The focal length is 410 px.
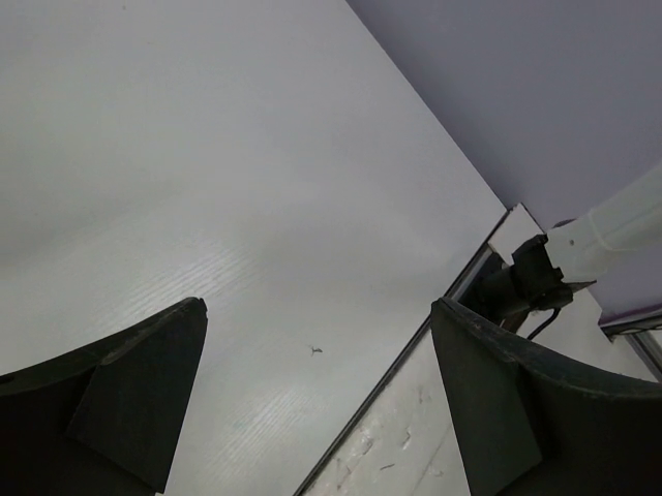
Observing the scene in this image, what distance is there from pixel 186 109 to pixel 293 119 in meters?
0.143

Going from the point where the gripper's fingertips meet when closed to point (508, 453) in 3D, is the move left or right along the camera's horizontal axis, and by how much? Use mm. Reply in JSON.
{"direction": "right", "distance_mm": 41}

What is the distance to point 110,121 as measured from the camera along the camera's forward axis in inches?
15.02

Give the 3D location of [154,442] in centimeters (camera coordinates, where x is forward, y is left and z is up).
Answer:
(10.5, 4.7, -5.0)

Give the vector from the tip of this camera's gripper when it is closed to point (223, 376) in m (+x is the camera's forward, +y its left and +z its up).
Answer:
(0.193, 0.087, -0.088)

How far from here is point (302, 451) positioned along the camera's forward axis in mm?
353

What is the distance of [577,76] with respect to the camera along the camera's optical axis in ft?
2.162

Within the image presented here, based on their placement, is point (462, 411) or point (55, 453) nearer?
point (55, 453)

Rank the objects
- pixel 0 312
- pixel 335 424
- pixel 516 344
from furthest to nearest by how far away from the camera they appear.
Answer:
pixel 335 424 → pixel 0 312 → pixel 516 344

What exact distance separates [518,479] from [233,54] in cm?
55.8

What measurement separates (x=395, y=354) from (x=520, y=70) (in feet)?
1.842

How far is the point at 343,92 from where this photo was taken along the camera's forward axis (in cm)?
62.4

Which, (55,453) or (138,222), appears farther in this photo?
(138,222)

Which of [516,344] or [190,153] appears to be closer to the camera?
[516,344]

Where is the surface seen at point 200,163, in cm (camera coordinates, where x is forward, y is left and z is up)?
(41.9, 13.9, 9.4)

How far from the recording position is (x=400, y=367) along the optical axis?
45.7 cm

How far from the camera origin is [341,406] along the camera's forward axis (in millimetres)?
394

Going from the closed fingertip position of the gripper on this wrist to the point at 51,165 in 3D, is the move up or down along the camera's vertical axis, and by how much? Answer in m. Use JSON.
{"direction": "up", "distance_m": 0.090}

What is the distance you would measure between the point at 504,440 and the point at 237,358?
0.303 metres

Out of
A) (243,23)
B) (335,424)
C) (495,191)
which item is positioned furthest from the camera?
(495,191)

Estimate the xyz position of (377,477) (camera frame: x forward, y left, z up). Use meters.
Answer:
(0.380, -0.041, -0.212)

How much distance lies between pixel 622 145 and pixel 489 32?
0.968ft

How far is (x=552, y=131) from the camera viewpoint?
0.715 meters

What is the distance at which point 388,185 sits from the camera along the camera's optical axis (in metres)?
0.589

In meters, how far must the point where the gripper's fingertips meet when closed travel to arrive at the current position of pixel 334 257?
0.321

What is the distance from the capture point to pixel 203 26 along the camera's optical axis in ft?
1.664

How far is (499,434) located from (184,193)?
37.1 cm
